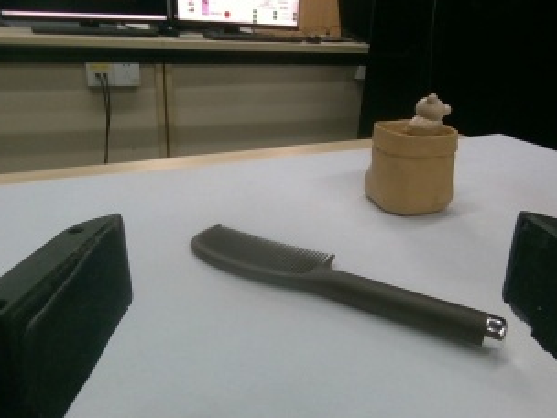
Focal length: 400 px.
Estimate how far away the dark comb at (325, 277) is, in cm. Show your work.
Physical size ~ 21.6 cm
Edges: (194, 237), (504, 332)
Size in the image = sqrt((504 - 194)**2 + (332 - 237)**2) = 324 px
Depth = focal length * physical size / size in the image = 400 * 21.6 / 324 = 26.7 cm
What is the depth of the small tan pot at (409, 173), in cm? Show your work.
Physical size ~ 7.6 cm
Edges: (372, 163), (454, 172)
Size in the image = sqrt((454 - 372)**2 + (172 - 163)**2) = 82 px
Depth = focal length * physical size / size in the image = 400 * 7.6 / 82 = 37.1 cm
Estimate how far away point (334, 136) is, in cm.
192.9
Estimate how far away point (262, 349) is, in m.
0.22
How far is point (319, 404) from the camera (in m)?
0.19
